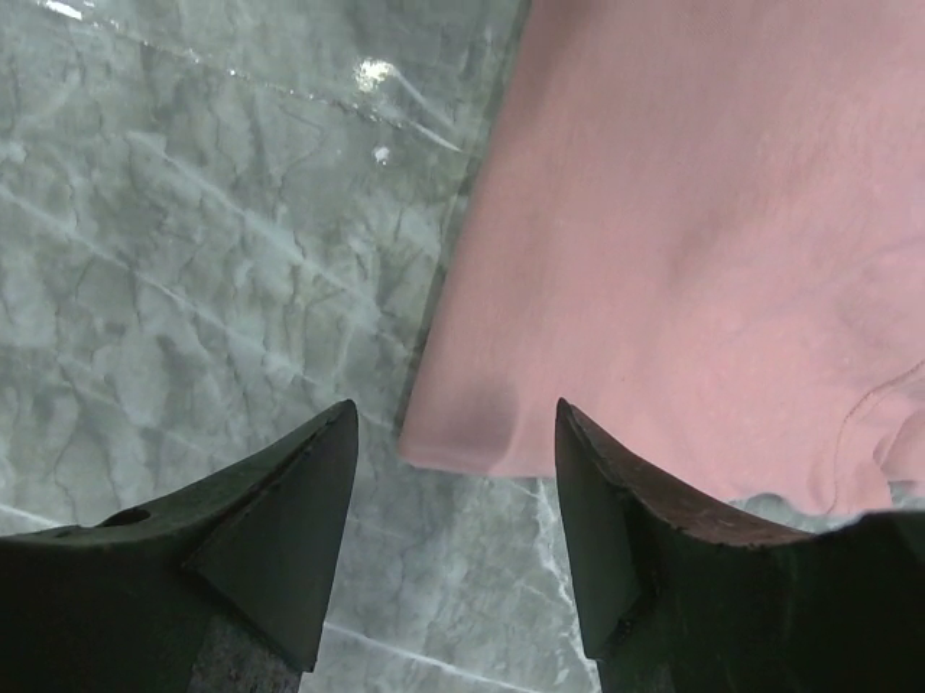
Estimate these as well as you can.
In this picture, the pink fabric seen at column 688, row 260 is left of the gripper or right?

right

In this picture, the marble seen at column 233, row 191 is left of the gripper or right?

left

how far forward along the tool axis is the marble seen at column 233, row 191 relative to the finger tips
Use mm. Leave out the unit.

41

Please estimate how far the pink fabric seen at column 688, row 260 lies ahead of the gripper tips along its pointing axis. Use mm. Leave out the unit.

66

